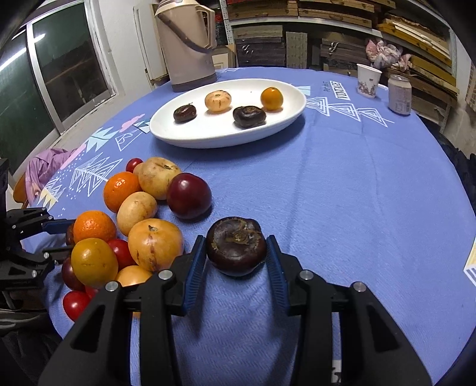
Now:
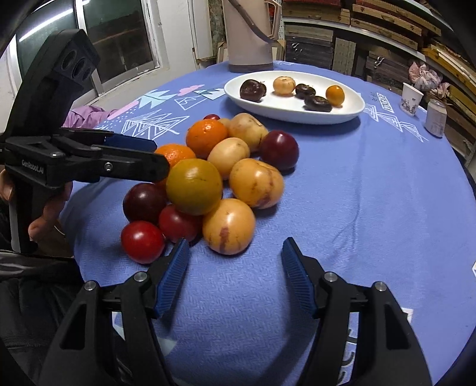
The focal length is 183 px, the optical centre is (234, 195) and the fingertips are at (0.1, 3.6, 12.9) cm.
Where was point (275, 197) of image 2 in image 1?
[166, 261]
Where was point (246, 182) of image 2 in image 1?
[132, 252]
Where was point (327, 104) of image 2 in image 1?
[258, 113]
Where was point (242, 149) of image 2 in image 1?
[140, 207]
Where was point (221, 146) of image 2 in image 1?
[122, 207]
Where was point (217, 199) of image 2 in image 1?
[112, 275]
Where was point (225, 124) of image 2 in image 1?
[136, 175]
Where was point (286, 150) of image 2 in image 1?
[191, 197]
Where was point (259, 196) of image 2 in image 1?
[147, 264]
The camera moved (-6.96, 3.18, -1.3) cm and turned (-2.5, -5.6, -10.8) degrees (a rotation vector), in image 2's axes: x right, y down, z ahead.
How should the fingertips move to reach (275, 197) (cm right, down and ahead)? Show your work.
In image 1: (166, 261)
Lens distortion: small
Without the rotation = (166, 261) rotated by (2.5, 5.6, 10.8) degrees = (177, 239)
Disparity in x = 177 - 275 = -98 px
Pixels from centre = 177 - 234 = -57 px
Depth = (focal length * move right - pixels from centre * move ahead) / disparity = (183 * (-6.96) - (-57) * (-1.3)) / (-98) = (-1273.68 - 74.1) / (-98) = -1347.78 / (-98) = 13.8 cm
Right of the camera = (x - centre x) * depth / focal length = (275 - 234) * 13.8 / 183 = 3.1 cm
Down from the camera = (y - centre y) * depth / focal length = (197 - 195) * 13.8 / 183 = 0.2 cm
Offset = (right, down, depth) - fingertips = (3.1, 0.2, 13.8) - (0.1, 3.6, 12.9) = (3.0, -3.4, 0.9) cm
Between the fingers? no
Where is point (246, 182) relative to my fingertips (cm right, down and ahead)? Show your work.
In image 1: (132, 252)
Lens distortion: too large to triangulate
Depth ≈ 13.0 cm
Right of the camera = (x - centre x) * depth / focal length = (246 - 234) * 13.0 / 183 = 0.9 cm
Down from the camera = (y - centre y) * depth / focal length = (182 - 195) * 13.0 / 183 = -0.9 cm
Offset = (right, down, depth) - fingertips = (0.9, -0.9, 13.0) - (0.1, 3.6, 12.9) = (0.8, -4.5, 0.1) cm
Between the fingers? no
